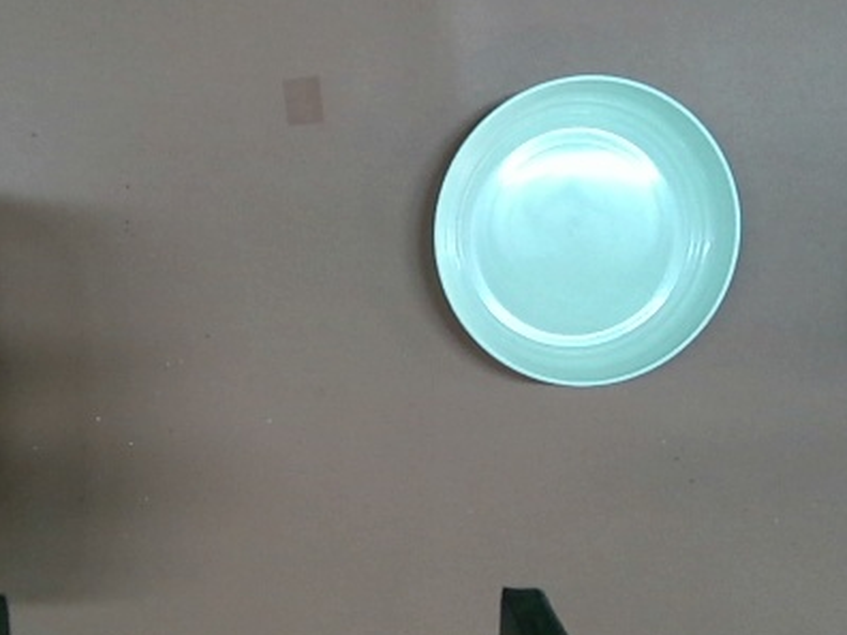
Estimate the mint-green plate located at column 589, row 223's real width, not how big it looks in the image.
~197 millimetres
